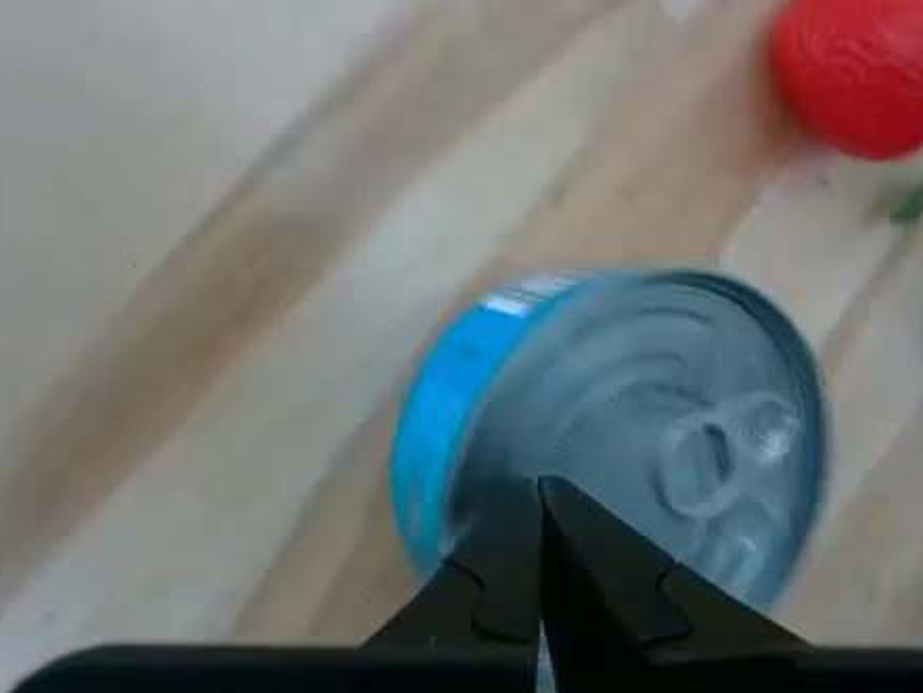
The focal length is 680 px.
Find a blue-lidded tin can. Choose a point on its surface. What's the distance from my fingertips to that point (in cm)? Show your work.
Where the fingertips would meet: pixel (539, 501), depth ≈ 11.0 cm
Blue-lidded tin can: pixel (622, 379), depth ≈ 11.6 cm
Forward = object depth - fingertip depth = 11.6 - 11.0 = 0.6 cm
Right of the fingertips ≈ 1.5 cm
Down from the fingertips ≈ -2.0 cm
Straight-line distance = sqrt(forward^2 + right^2 + down^2) = sqrt(0.6^2 + 1.5^2 + (-2.0)^2) = 2.6 cm
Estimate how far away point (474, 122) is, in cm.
12.7
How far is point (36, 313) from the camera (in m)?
0.11
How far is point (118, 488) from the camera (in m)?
0.12
